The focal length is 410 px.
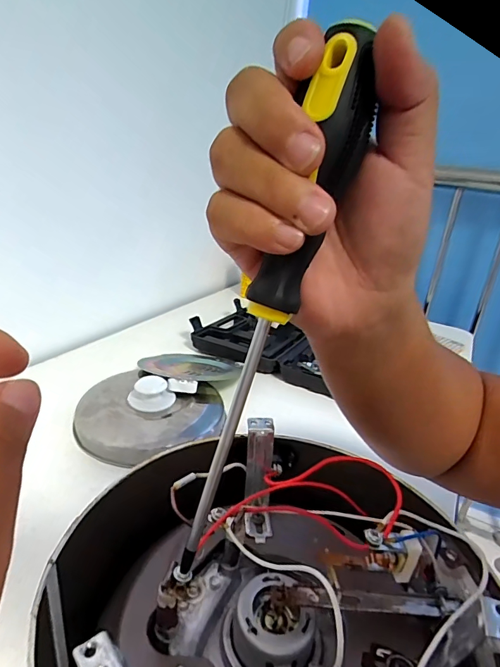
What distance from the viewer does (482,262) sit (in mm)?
1084

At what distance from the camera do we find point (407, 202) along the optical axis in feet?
0.488

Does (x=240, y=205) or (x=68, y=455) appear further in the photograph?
(x=68, y=455)

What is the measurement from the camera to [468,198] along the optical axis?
1.013 meters

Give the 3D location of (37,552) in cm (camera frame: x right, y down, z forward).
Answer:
(-18.0, 18.6, 34.9)

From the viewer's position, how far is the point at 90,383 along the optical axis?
62.7 cm

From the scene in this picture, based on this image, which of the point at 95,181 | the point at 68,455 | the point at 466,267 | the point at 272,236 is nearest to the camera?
the point at 272,236

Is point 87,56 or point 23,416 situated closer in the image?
point 23,416

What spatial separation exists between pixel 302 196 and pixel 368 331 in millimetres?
71

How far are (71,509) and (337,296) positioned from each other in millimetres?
360

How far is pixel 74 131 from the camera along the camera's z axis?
1.632 feet

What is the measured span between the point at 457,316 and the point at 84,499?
1077mm

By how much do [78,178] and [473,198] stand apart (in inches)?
35.84

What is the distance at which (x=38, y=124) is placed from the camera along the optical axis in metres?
0.500

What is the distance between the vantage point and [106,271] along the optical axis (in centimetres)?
74.7

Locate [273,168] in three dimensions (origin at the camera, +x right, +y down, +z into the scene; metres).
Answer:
(0.008, -0.054, 0.135)

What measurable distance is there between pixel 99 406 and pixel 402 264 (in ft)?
1.424

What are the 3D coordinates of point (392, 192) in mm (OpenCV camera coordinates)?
(51, -51, 149)

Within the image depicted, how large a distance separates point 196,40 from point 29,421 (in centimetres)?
29.2

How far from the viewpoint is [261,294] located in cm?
15.5

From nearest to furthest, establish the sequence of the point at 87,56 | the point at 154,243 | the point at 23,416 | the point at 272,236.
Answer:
the point at 23,416 → the point at 272,236 → the point at 87,56 → the point at 154,243

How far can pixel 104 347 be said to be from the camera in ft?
2.385
